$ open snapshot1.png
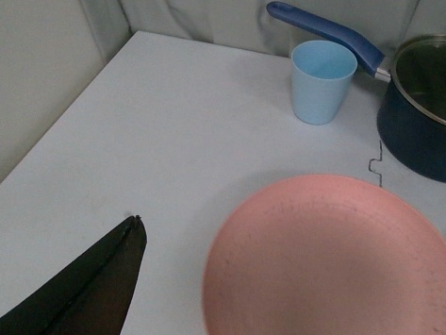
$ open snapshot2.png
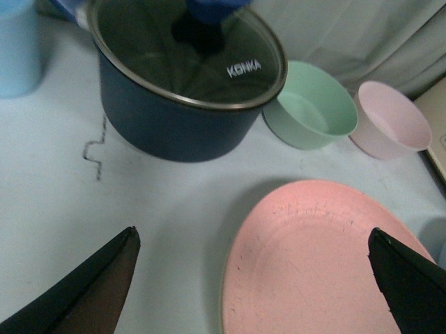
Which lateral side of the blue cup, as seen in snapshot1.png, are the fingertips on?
left

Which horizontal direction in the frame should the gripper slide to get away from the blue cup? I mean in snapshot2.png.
right

